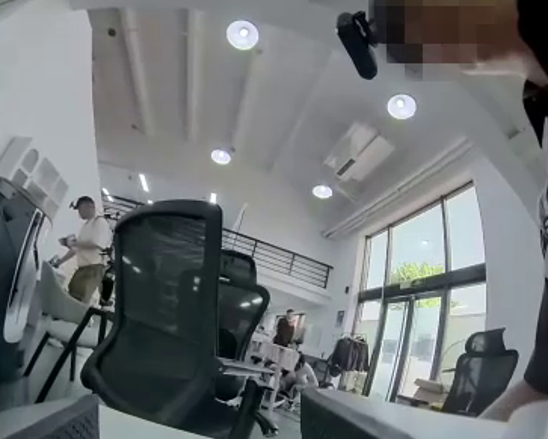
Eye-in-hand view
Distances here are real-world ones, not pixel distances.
What is the Euclidean distance between the spot at [183, 427] and the spot at [43, 198]?

2.86 meters

What is the Euclidean distance between the spot at [367, 227] and the spot at [95, 189]?

6.40 meters

What is the Euclidean distance between the spot at [373, 133] and the spot at [347, 189]?

1.81 meters

